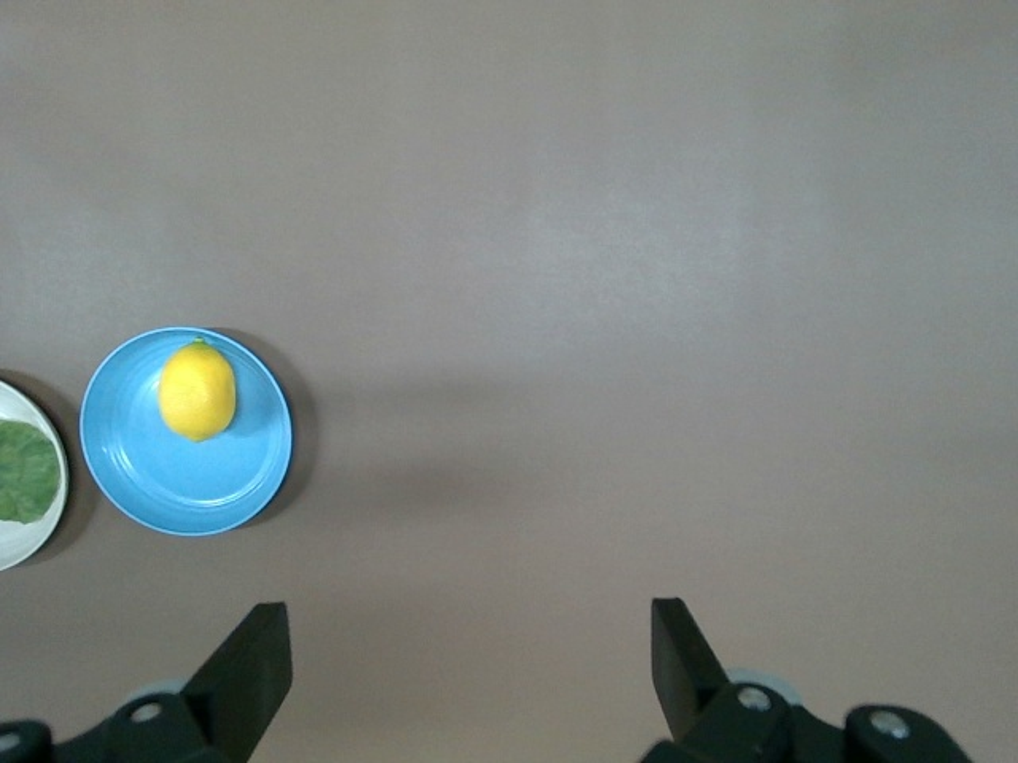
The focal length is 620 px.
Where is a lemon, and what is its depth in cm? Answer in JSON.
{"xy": [198, 391], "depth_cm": 52.8}
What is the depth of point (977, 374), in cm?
57.5
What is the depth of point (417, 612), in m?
0.61
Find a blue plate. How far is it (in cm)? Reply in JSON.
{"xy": [215, 477], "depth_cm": 58.7}
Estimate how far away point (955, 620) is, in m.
0.60
